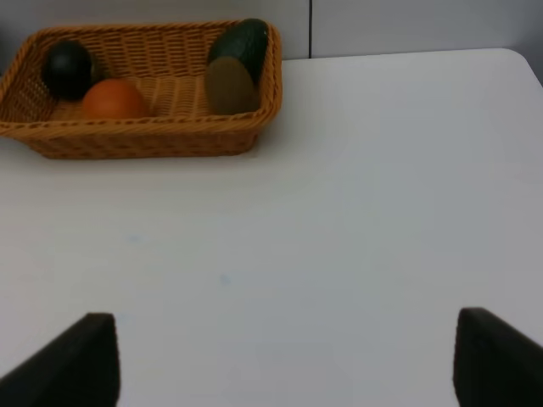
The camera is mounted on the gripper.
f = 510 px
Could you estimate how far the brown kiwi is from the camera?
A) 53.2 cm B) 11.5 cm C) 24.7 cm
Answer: A) 53.2 cm
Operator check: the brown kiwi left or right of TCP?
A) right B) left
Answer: B) left
